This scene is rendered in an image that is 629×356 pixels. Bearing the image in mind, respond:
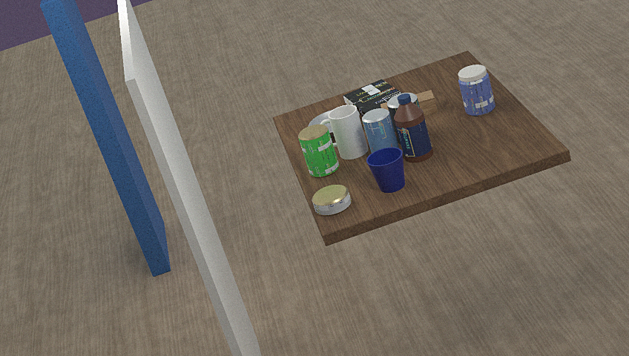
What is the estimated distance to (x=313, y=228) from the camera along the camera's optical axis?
3.808 m

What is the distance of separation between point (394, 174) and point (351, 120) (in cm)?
24.1

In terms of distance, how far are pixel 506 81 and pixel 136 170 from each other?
1.548 m

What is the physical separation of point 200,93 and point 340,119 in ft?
8.923

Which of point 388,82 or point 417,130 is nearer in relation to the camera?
point 417,130

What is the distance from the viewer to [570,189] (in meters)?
3.560

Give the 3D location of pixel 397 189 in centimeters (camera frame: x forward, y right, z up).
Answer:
(245.0, 18.5, -2.6)

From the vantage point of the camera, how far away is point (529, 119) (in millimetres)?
2573

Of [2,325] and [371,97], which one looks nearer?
[371,97]

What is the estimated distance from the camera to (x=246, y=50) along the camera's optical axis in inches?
219.96

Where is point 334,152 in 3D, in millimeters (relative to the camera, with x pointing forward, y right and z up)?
(2604, 47, 61)

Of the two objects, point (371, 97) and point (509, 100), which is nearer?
point (509, 100)

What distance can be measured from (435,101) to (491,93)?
193 millimetres

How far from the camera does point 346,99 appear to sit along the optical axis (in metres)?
2.933

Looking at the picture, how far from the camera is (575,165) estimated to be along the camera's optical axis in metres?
3.682

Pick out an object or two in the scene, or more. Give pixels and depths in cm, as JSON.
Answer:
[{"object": "mug", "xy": [347, 131], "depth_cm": 261.7}]

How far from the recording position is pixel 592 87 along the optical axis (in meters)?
4.151

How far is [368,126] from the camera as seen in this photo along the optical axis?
253.2 cm
